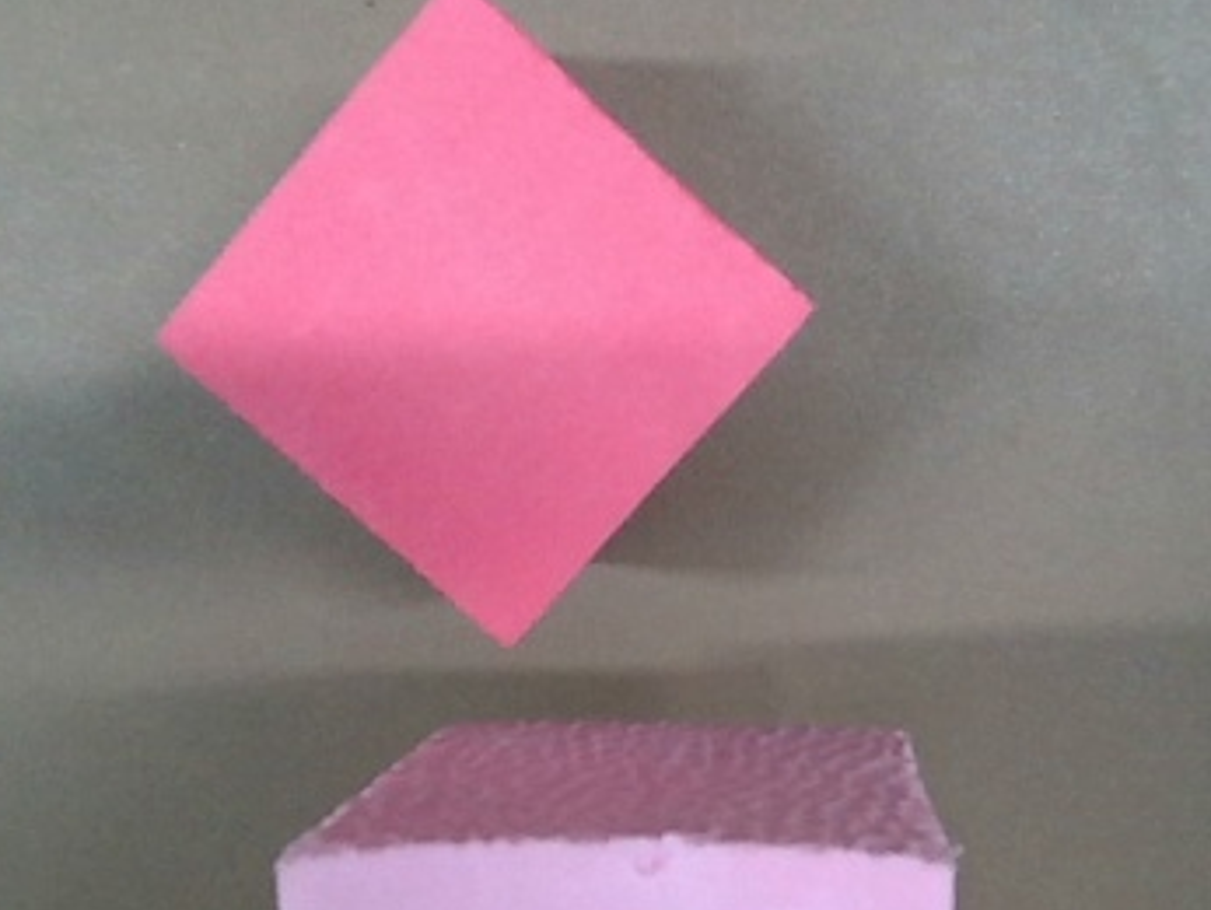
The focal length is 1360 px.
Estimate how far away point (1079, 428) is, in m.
0.227
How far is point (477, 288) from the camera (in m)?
0.165
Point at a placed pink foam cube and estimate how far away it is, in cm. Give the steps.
Pixel: (481, 316)
Endpoints: (304, 155), (661, 476)
Size in the image = √((661 − 304)² + (476 − 155)²) = 480 px
Real size ≈ 5.8 cm
Distance from the camera = focal length × real size / size in the image = 1360 × 5.8 / 480 = 16.4 cm
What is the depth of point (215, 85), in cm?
21.8
